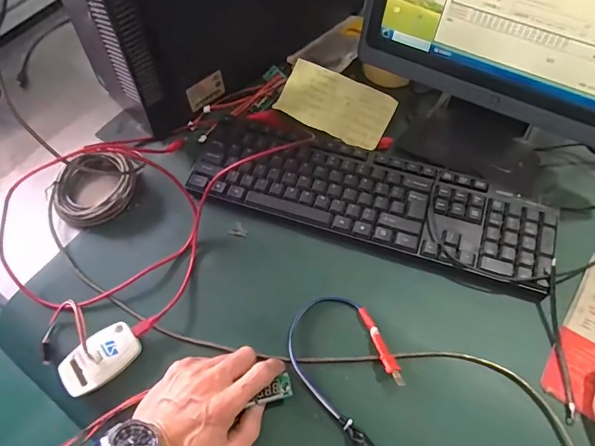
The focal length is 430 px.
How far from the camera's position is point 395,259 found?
47.7 cm

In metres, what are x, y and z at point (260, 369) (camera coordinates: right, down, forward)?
(-0.033, 0.133, 0.394)

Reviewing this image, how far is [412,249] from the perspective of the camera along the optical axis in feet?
1.570

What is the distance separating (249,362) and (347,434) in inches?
4.42

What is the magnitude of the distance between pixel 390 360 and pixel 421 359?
0.111ft

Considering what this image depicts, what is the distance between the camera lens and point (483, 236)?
1.575 feet

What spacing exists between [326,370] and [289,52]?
0.448 m

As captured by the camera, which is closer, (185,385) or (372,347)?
(185,385)

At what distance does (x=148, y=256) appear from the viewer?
1.711 feet

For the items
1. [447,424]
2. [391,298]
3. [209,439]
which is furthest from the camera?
[391,298]

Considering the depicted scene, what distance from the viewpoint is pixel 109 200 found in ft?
1.701

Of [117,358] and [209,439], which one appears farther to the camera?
[117,358]

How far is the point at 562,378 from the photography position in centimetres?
42.4

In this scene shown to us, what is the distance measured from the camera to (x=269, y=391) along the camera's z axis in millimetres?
404

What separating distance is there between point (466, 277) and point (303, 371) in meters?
0.201

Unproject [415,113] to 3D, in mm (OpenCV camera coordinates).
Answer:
(162, -150, 593)

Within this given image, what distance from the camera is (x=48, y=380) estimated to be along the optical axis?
1.469ft

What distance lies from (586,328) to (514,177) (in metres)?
0.183

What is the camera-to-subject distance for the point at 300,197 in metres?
0.513

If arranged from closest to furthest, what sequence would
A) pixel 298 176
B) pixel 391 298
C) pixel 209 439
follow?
pixel 209 439 < pixel 391 298 < pixel 298 176

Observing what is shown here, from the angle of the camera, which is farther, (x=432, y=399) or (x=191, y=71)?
(x=191, y=71)

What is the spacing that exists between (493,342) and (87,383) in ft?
1.352

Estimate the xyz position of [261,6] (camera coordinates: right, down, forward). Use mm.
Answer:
(-46, -279, 558)
